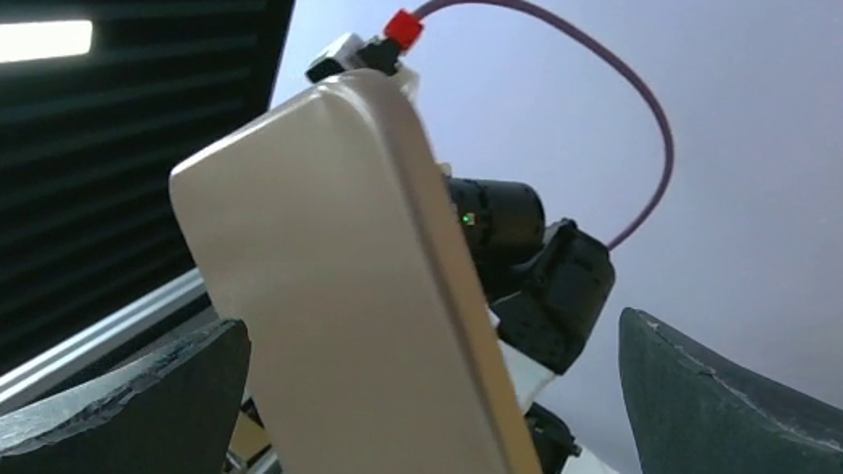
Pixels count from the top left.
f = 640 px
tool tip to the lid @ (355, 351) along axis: 3.4cm
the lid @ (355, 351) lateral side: left
